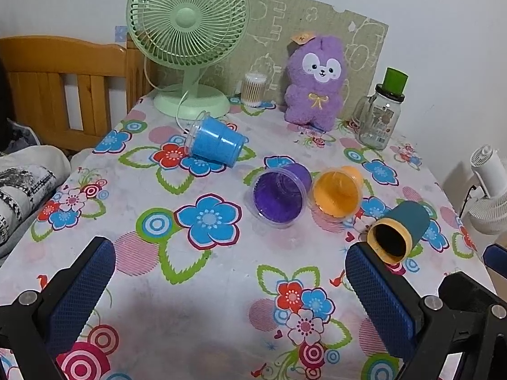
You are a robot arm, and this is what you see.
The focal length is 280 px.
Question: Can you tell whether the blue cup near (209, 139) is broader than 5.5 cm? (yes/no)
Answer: yes

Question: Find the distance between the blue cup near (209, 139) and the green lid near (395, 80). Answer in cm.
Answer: It comes to 41.8 cm.

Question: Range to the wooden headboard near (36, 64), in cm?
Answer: The wooden headboard near (36, 64) sits about 65.3 cm away.

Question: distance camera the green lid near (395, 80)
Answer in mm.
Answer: The camera is 499 mm from the green lid near (395, 80).

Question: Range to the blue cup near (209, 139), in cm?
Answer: I'd say 41.9 cm.

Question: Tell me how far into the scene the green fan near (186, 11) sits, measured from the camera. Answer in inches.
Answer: 15.8 in, roughly.

